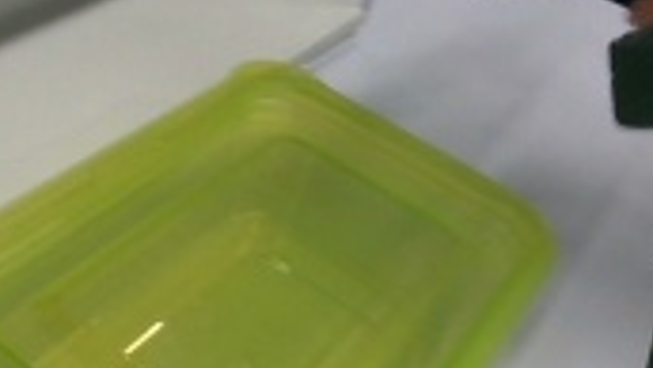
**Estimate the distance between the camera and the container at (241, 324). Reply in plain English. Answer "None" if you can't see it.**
I'd say 244 mm.

